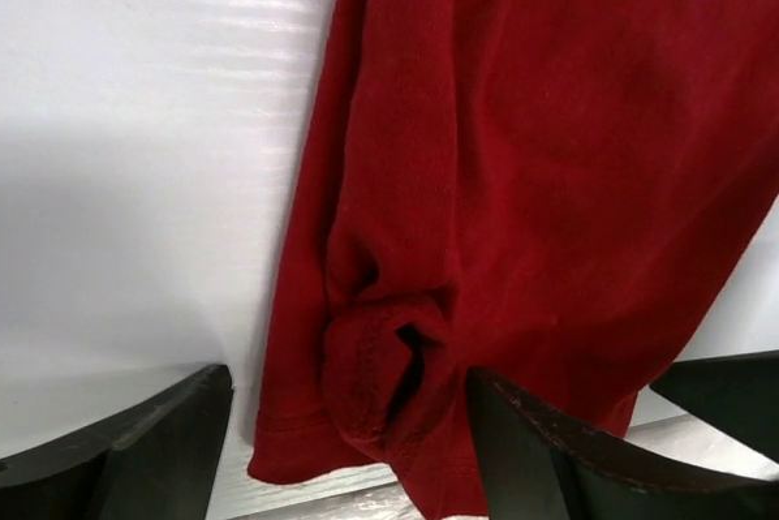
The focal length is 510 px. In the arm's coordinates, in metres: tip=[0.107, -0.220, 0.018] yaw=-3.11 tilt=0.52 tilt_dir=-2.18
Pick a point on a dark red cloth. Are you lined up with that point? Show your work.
Dark red cloth: pixel (539, 180)
Spot straight below the gripper: (345, 374)
Gap right in the picture ≈ 0.060 m
Gap up in the picture ≈ 0.051 m
Picture right, in the arm's axes = (cos(yaw), sin(yaw)) = (cos(-3.11), sin(-3.11)) = (-1.000, -0.032)
Picture up, in the arm's axes = (-sin(yaw), cos(yaw)) = (0.032, -1.000)
Move = gap right × picture right + gap up × picture up = 0.060 × (-1.000, -0.032) + 0.051 × (0.032, -1.000) = (-0.058, -0.053) m
Goal = tip + move = (0.107, -0.220) + (-0.058, -0.053) = (0.049, -0.273) m
Distance to move = √((-0.058)² + (-0.053)²) = 0.079 m
Lined up (within 0.02 m)? 0.079 ≥ 0.02, so no
